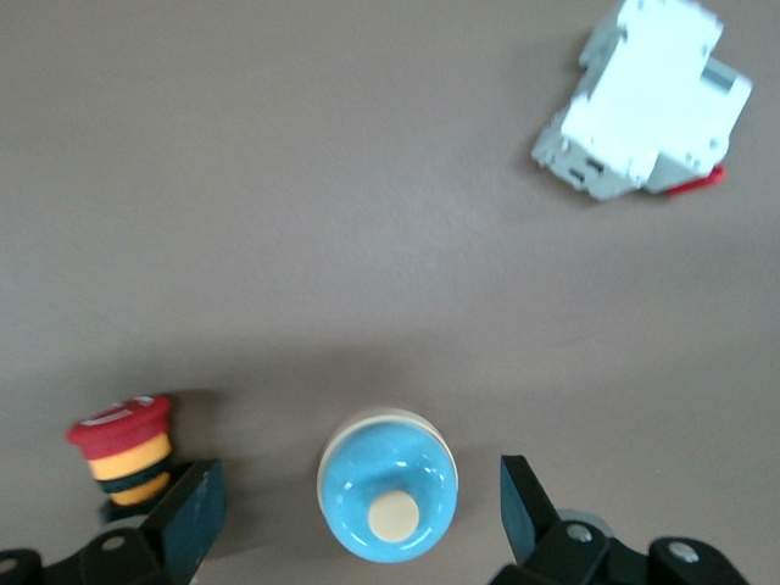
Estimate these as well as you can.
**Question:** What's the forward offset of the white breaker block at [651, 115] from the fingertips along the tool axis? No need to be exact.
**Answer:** 4 centimetres

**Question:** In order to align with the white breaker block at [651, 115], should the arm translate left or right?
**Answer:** Right

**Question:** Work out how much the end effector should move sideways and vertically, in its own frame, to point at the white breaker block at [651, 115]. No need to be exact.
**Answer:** 12 centimetres right / 13 centimetres up

